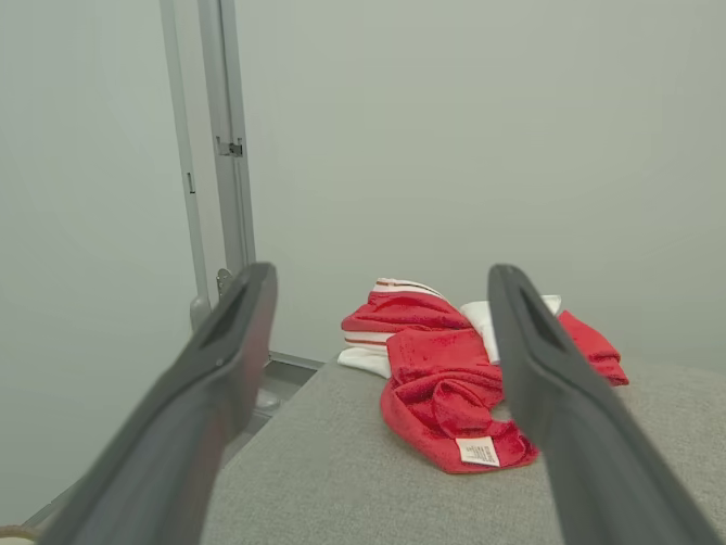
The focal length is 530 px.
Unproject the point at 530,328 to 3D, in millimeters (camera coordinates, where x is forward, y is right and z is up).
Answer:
(92, 29, -10)

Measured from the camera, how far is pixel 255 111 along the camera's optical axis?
0.780 m

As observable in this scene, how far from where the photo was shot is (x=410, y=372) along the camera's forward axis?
0.388 metres

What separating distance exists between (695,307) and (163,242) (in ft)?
2.275

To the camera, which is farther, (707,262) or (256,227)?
(256,227)

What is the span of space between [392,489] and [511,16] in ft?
1.787

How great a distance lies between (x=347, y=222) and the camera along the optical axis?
0.785 metres

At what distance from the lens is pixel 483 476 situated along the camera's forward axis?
34.4 centimetres

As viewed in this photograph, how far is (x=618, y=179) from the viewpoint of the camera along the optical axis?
62.8 centimetres

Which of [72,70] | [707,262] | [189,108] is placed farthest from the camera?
[189,108]

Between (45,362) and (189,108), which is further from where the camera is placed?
(189,108)

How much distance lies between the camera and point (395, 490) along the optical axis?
0.338 metres

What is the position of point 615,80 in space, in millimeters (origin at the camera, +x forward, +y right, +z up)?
(596, 294, 222)

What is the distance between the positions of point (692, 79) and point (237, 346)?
2.156ft

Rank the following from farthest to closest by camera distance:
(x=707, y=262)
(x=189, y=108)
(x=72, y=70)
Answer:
(x=189, y=108)
(x=707, y=262)
(x=72, y=70)

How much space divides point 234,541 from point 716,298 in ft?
1.984

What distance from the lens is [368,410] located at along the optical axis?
413 mm

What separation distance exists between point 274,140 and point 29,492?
547 millimetres

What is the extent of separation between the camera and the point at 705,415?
0.389 m

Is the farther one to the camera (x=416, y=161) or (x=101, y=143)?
(x=416, y=161)

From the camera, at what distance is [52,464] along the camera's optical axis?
62.4 cm

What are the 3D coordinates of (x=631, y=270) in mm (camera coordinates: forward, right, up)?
(654, 336, 3)

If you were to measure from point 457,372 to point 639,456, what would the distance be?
321 millimetres
